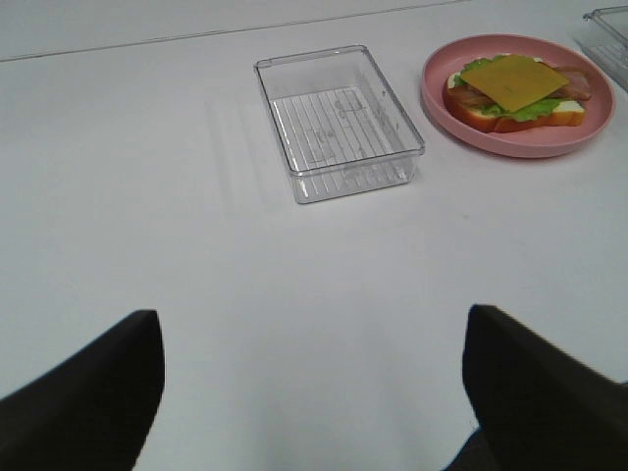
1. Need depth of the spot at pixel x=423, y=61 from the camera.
around 63.7 centimetres
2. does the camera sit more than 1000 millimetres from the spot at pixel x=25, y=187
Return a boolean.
false
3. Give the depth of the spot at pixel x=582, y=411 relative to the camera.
around 7.4 centimetres
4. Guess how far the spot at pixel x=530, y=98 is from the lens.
around 52.6 centimetres
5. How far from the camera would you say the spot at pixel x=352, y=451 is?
around 32.9 centimetres
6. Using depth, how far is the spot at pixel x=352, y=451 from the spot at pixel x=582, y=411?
around 28.7 centimetres
